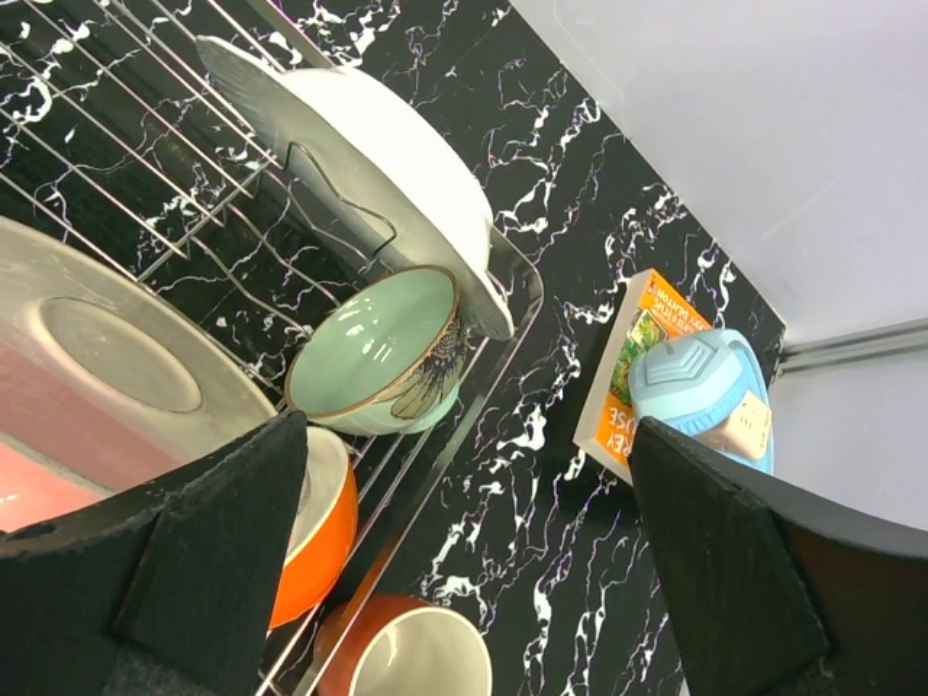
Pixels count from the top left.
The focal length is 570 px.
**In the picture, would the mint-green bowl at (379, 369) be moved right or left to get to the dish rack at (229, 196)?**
left

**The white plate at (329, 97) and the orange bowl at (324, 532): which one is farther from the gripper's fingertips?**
the white plate

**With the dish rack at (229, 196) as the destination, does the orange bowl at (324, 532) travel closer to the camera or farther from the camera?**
farther

